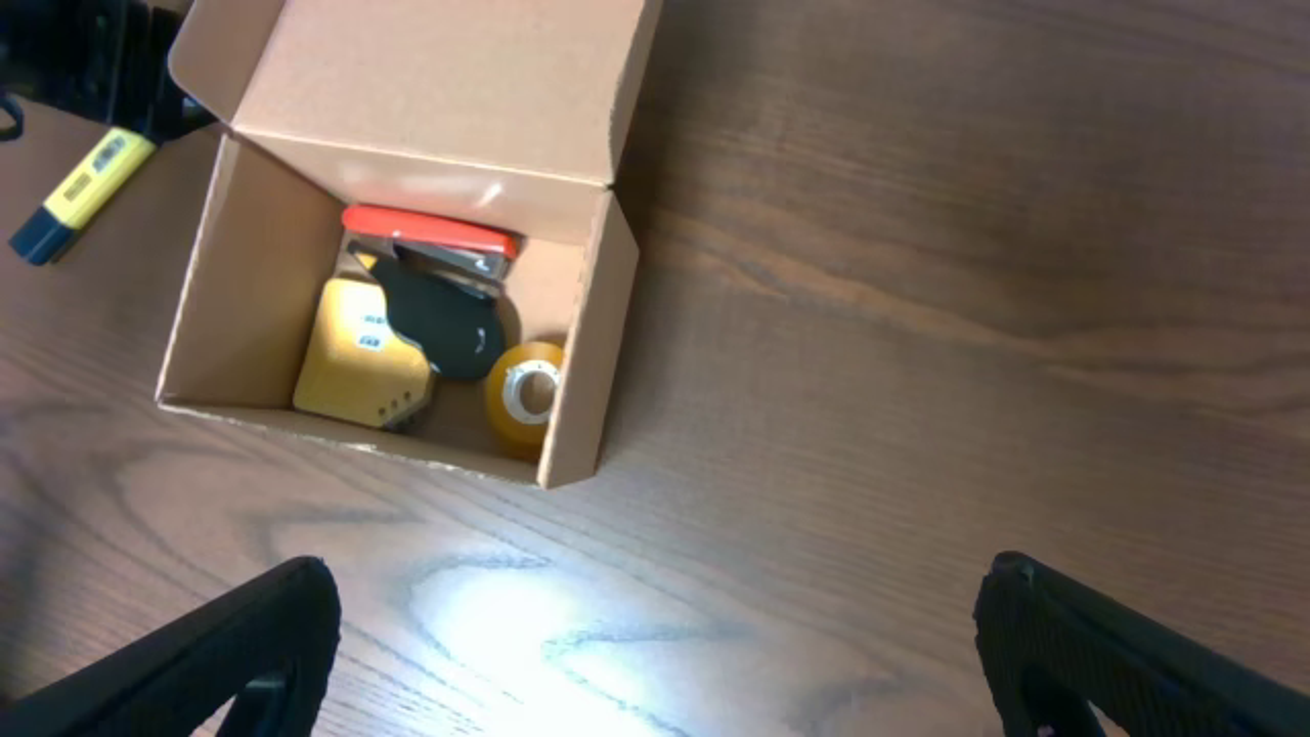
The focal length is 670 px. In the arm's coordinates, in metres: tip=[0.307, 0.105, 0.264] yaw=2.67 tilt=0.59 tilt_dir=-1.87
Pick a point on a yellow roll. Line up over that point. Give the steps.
Yellow roll: pixel (535, 359)
Going straight down, the gripper lands at: (709, 506)
Gap right in the picture ~ -0.095 m
Gap up in the picture ~ 0.080 m
Picture right, in the arm's axes = (cos(yaw), sin(yaw)) = (cos(2.67), sin(2.67)) = (-0.891, 0.454)
Picture up, in the arm's axes = (-sin(yaw), cos(yaw)) = (-0.454, -0.891)
Move = gap right * picture right + gap up * picture up = -0.095 * (-0.891, 0.454) + 0.080 * (-0.454, -0.891) = (0.048, -0.114) m
Goal = tip + move = (0.307, 0.105) + (0.048, -0.114) = (0.355, -0.009) m
Length of the move = sqrt(0.048**2 + (-0.114)**2) = 0.124 m
Lined up before the move (within 0.02 m)? 0.124 >= 0.02, so no
